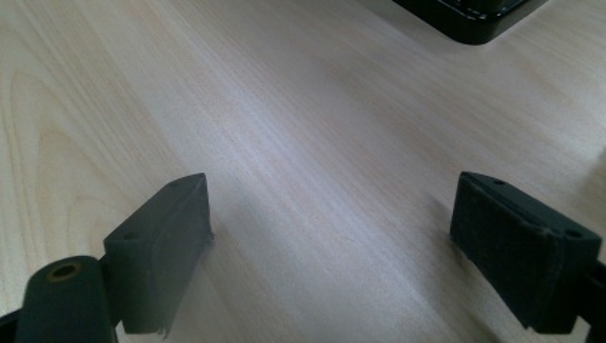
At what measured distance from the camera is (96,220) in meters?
0.106

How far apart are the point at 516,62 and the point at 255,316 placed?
15.2 centimetres

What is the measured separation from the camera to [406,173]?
4.44 inches

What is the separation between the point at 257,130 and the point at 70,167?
72 millimetres

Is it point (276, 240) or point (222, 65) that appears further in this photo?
point (222, 65)

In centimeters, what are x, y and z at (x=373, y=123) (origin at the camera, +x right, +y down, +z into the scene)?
(2.8, -1.9, 12.4)

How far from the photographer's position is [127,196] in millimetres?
110

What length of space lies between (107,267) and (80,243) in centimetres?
5.7

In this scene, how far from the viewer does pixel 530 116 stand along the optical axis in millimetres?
125

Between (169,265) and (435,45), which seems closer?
(169,265)

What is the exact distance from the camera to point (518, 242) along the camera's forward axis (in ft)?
0.216

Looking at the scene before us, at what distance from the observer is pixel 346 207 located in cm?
10.7

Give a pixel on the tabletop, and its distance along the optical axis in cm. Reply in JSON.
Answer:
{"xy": [285, 107], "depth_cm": 12.9}

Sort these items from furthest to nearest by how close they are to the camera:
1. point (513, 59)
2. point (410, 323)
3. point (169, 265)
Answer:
1. point (513, 59)
2. point (410, 323)
3. point (169, 265)

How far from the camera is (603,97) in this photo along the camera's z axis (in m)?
0.129

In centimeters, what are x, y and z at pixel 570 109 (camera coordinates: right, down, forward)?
(11.0, -2.5, 12.6)

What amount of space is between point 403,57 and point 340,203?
0.259 ft

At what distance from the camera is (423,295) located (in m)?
0.093
